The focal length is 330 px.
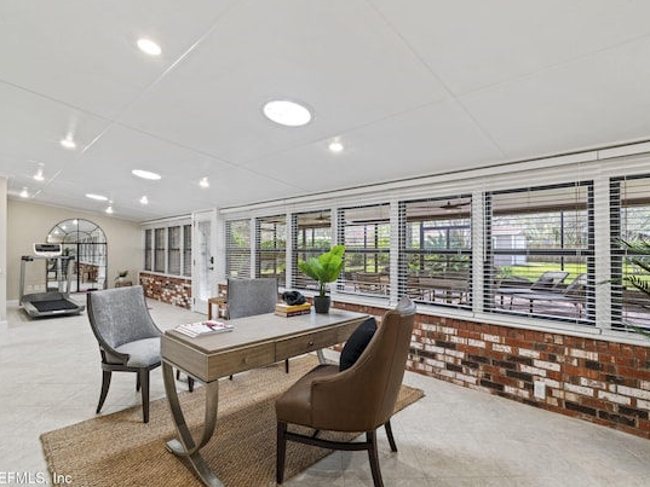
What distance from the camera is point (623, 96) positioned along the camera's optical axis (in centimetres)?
182

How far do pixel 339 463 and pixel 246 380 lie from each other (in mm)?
1563

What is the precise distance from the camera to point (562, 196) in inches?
109

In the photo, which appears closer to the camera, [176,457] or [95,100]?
[176,457]

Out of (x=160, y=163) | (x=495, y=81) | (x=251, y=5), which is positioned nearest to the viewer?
(x=251, y=5)

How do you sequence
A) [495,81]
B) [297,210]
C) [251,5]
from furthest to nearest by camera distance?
[297,210]
[495,81]
[251,5]

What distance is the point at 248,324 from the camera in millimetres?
2390

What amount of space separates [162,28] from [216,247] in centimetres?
499

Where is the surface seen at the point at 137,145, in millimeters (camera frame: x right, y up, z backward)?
(-1869, 978, -3288)

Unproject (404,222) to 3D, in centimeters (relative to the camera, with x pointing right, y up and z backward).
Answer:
(92, 24, -379)

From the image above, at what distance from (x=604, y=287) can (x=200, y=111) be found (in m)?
3.37

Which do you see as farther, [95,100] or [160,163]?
[160,163]

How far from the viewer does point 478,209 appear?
3.17 meters

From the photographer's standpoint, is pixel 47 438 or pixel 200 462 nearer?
pixel 200 462

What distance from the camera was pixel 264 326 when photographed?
2319 mm

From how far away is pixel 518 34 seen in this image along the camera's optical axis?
1434 mm

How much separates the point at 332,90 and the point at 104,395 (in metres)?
2.88

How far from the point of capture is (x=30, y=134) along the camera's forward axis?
3357 millimetres

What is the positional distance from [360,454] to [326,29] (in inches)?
97.5

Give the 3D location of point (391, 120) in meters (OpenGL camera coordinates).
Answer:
(0.47, 0.87, -2.33)

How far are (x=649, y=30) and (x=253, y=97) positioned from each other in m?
2.01

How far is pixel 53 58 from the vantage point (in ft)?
6.58

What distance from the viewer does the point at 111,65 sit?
201 cm
